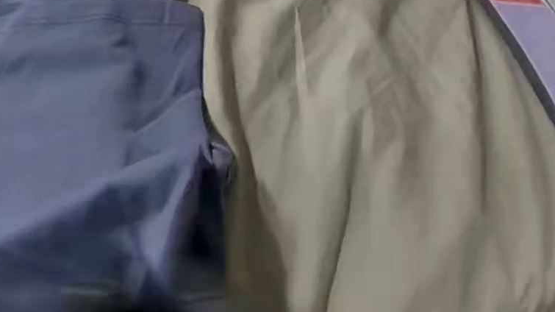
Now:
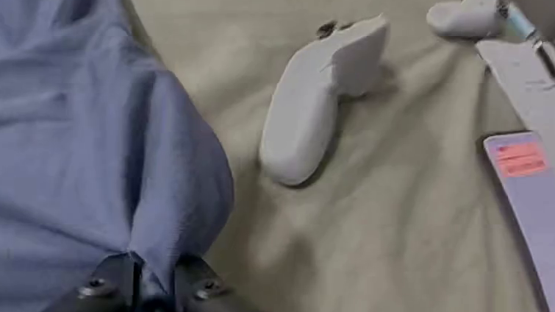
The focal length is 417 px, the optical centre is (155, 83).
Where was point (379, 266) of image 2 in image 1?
[362, 31]
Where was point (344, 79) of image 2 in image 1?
out of view
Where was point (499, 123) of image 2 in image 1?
out of view
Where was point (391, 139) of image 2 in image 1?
out of view
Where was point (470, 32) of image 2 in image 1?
out of view
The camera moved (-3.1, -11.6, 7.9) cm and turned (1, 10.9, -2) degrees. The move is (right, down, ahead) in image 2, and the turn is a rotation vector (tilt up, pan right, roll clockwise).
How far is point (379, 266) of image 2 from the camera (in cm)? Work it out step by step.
In image 1: (362, 31)
Lens distortion: too large to triangulate
Depth by eye ≈ 17.8 cm
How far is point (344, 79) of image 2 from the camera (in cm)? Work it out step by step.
In image 1: out of view, so can't triangulate
Depth by eye ≈ 23.4 cm
